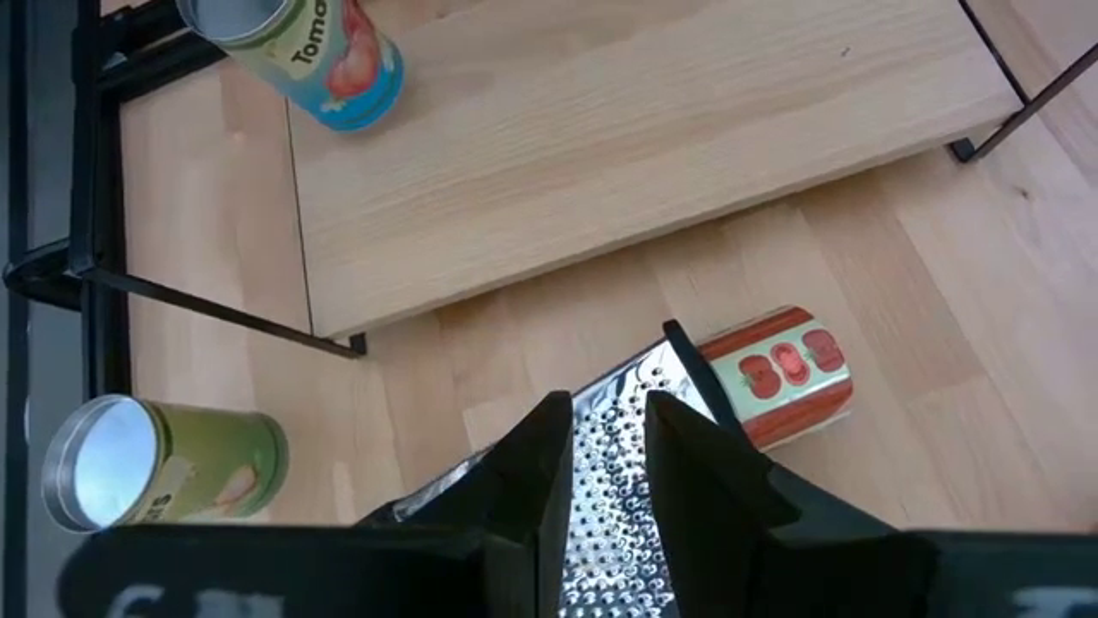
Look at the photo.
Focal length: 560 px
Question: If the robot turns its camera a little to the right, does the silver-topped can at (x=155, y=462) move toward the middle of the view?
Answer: no

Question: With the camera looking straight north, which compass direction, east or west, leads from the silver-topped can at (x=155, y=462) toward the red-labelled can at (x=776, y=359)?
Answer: east

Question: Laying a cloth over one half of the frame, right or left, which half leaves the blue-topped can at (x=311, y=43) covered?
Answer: left

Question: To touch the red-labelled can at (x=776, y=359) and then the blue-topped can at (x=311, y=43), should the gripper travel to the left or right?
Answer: left

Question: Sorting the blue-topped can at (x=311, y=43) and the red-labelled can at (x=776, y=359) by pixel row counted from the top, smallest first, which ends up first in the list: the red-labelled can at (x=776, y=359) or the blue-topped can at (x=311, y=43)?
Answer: the blue-topped can

